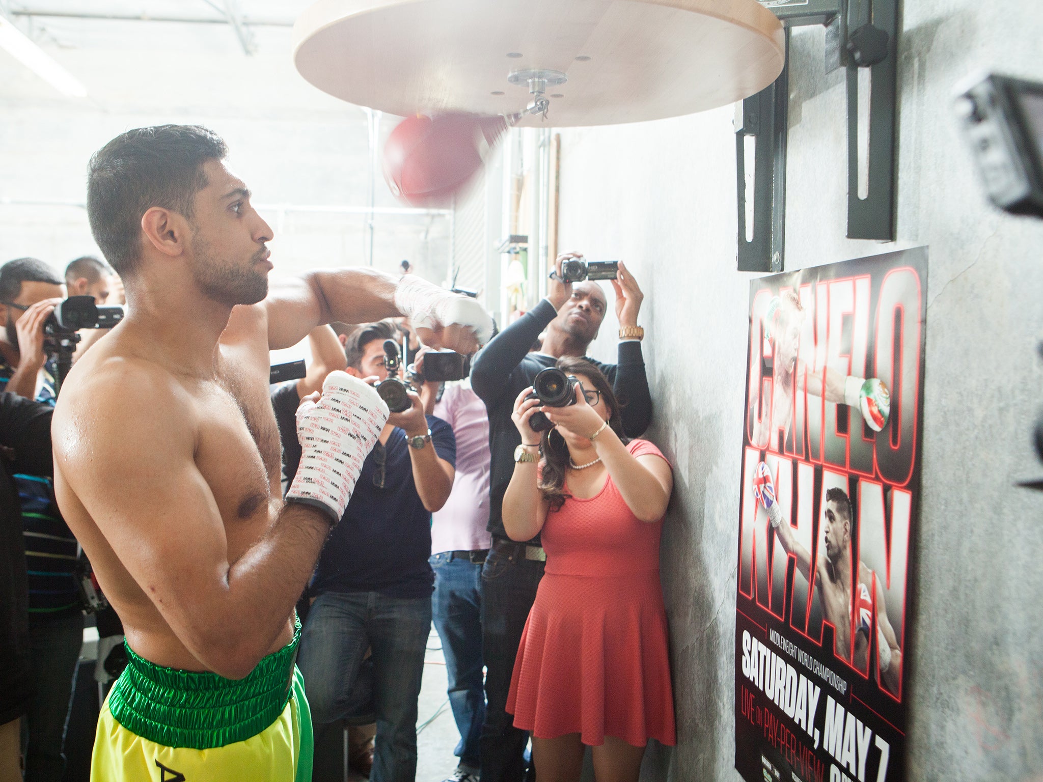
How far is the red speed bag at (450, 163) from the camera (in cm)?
214.6
